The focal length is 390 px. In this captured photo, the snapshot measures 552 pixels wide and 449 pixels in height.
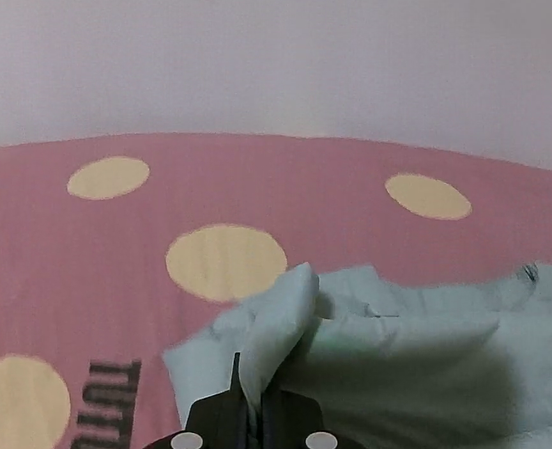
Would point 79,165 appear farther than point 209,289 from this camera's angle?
Yes

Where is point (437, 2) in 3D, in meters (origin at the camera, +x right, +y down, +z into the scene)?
(0.234, -0.327, 0.474)

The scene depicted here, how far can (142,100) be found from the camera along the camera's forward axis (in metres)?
0.568

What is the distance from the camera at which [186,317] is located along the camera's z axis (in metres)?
0.300

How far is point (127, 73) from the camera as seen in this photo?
54.3cm

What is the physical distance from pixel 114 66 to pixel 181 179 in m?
0.243

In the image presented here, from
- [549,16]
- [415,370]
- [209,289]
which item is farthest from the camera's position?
[549,16]

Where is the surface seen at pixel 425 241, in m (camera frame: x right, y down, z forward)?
(0.153, 0.015, 0.388)

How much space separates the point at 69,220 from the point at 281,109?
337 millimetres

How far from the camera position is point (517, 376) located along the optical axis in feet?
0.475

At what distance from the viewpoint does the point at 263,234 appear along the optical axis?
38.5 centimetres

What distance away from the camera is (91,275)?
331 mm

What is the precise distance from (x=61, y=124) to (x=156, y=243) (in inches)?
14.76

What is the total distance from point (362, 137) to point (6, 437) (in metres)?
0.579

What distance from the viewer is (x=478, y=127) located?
570mm

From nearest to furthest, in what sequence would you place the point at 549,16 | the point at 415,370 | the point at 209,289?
the point at 415,370, the point at 209,289, the point at 549,16

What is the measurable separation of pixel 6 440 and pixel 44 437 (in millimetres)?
31

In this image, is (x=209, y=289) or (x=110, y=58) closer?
(x=209, y=289)

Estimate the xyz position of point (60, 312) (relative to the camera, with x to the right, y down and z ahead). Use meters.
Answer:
(-0.182, 0.070, 0.293)

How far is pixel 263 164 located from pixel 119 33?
0.300m

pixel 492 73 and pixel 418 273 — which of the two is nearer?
pixel 418 273

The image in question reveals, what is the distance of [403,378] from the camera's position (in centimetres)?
14.0

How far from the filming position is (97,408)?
228 millimetres
